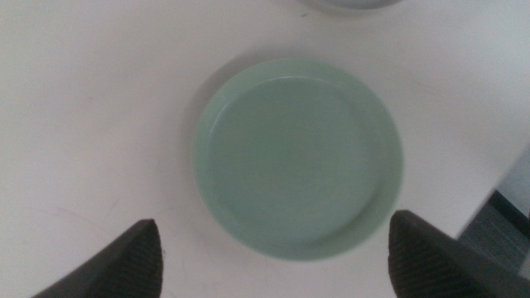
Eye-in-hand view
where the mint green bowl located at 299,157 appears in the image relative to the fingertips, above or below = above
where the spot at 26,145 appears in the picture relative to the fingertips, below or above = above
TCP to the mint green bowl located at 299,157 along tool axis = 9.1in
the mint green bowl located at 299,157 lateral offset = right by 1.2in
